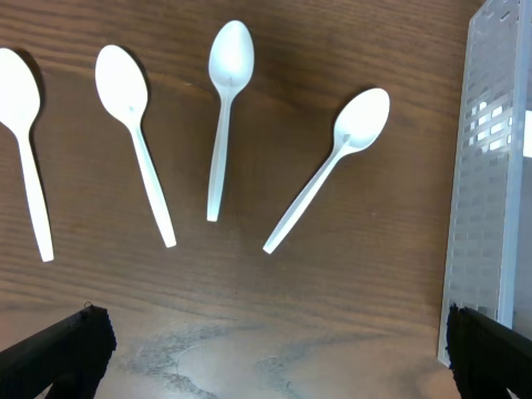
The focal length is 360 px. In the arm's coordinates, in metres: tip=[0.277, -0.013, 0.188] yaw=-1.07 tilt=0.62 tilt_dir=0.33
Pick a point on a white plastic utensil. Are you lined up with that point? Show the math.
White plastic utensil: pixel (10, 83)
Going straight down, the gripper lands at: (244, 280)
Error right in the image ≈ -0.189 m
Error up in the image ≈ 0.152 m
Image right, in the arm's axes = (cos(yaw), sin(yaw)) = (cos(-1.07), sin(-1.07)) = (0.480, -0.877)
Image up, in the arm's axes = (-sin(yaw), cos(yaw)) = (0.877, 0.480)
Move = error right × image right + error up × image up = -0.189 × (0.480, -0.877) + 0.152 × (0.877, 0.480) = (0.043, 0.239) m
Goal = tip + move = (0.277, -0.013) + (0.043, 0.239) = (0.320, 0.226) m
Distance to move = √(0.043² + 0.239²) = 0.243 m
Lined up (within 0.02 m)? 0.243 ≥ 0.02, so no
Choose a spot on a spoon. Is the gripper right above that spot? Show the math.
Spoon: pixel (362, 118)
Going straight down, the gripper lands at: (244, 280)
Error right in the image ≈ 0.099 m
Error up in the image ≈ 0.136 m
Image right, in the arm's axes = (cos(yaw), sin(yaw)) = (cos(-1.07), sin(-1.07)) = (0.480, -0.877)
Image up, in the arm's axes = (-sin(yaw), cos(yaw)) = (0.877, 0.480)
Move = error right × image right + error up × image up = 0.099 × (0.480, -0.877) + 0.136 × (0.877, 0.480) = (0.167, -0.022) m
Goal = tip + move = (0.277, -0.013) + (0.167, -0.022) = (0.444, -0.035) m
Distance to move = √(0.167² + (-0.022)²) = 0.168 m
Lined up (within 0.02 m)? 0.168 ≥ 0.02, so no
